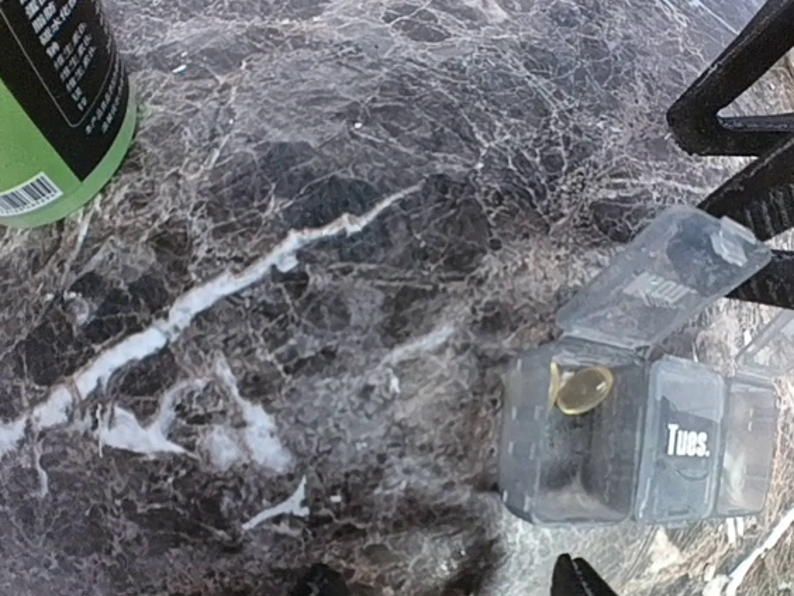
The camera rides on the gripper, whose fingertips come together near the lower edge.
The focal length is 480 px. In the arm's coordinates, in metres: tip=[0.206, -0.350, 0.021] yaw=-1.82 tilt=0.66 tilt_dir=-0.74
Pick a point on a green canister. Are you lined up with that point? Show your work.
Green canister: pixel (66, 104)
Going straight down, the gripper lands at: (432, 569)
Offset right in the image ≈ -0.076 m
Offset up in the image ≈ 0.089 m
Image right, in the arm's axes = (cos(yaw), sin(yaw)) = (cos(-1.82), sin(-1.82)) = (-0.247, -0.969)
Image up, in the arm's axes = (-sin(yaw), cos(yaw)) = (0.969, -0.247)
Move = offset right · image right + offset up · image up = -0.076 · (-0.247, -0.969) + 0.089 · (0.969, -0.247) = (0.105, 0.052) m
New position = tip + move = (0.206, -0.350) + (0.105, 0.052) = (0.311, -0.298) m
Distance to move = √(0.105² + 0.052²) = 0.117 m
Lined up (within 0.02 m)? 0.117 ≥ 0.02, so no
